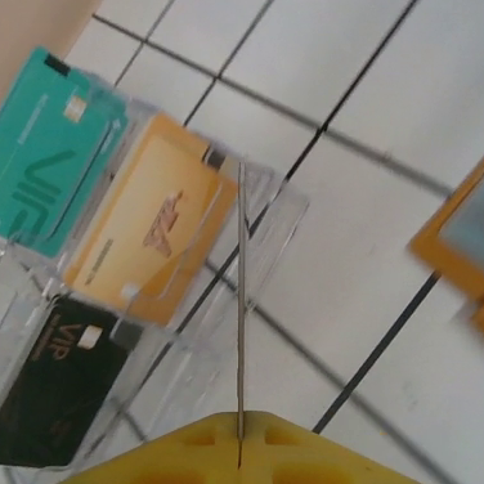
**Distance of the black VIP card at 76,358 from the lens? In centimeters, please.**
Estimated at 25.3 centimeters.

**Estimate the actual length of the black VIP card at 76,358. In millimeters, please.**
Looks like 89 millimeters.

